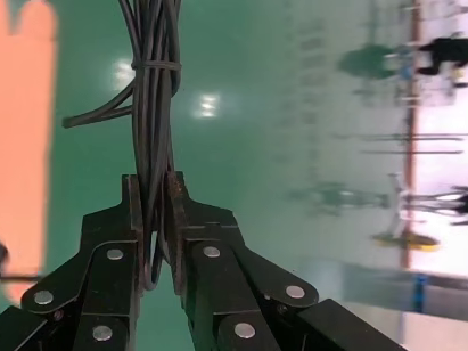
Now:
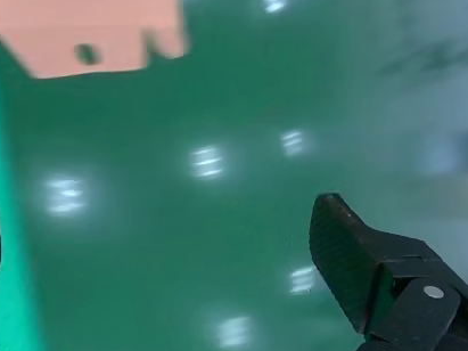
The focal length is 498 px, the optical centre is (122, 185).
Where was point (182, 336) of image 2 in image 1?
out of view
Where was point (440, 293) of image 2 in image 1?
on the gripper
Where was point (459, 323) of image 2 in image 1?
on the gripper
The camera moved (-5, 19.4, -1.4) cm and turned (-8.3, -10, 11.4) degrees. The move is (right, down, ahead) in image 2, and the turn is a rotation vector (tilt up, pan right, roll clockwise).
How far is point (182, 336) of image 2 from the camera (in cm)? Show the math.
Same point in image 1: out of view, so can't triangulate
Depth by eye ~ 62.2 cm
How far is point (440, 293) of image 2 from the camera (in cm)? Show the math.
Same point in image 1: it moves with the camera, so can't triangulate
Depth by eye ~ 9.8 cm
